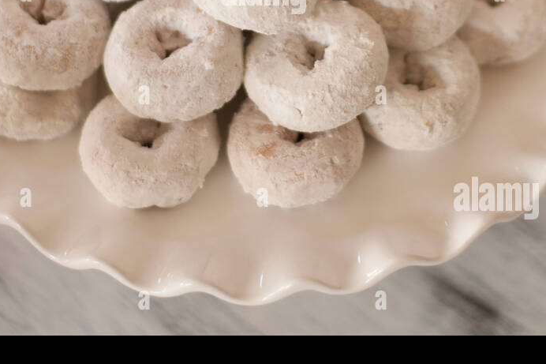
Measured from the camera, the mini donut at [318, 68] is 528 millimetres away.
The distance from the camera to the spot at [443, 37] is 556 millimetres.
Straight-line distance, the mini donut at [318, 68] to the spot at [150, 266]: 107 millimetres.
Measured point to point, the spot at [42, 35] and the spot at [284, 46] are 103 millimetres apart.
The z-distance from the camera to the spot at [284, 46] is 539 millimetres.
